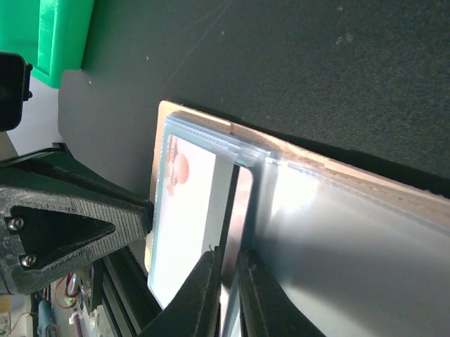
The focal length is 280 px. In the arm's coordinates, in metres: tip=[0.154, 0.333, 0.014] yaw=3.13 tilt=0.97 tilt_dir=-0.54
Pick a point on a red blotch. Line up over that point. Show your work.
Red blotch: at (182, 168)
Spot straight below the gripper: (230, 265)
Gap right in the picture ≈ -0.028 m
Gap up in the picture ≈ 0.034 m
Picture right, in the arm's axes = (cos(yaw), sin(yaw)) = (cos(3.13), sin(3.13)) = (-1.000, 0.012)
Picture up, in the arm's axes = (-sin(yaw), cos(yaw)) = (-0.012, -1.000)
Move = gap right · picture right + gap up · picture up = -0.028 · (-1.000, 0.012) + 0.034 · (-0.012, -1.000) = (0.028, -0.034) m
New position = tip + move = (0.154, 0.333) + (0.028, -0.034) = (0.182, 0.299) m
Distance to move = √(0.028² + (-0.034)²) = 0.044 m
Lined up before moving (within 0.02 m)? 0.044 ≥ 0.02, so no
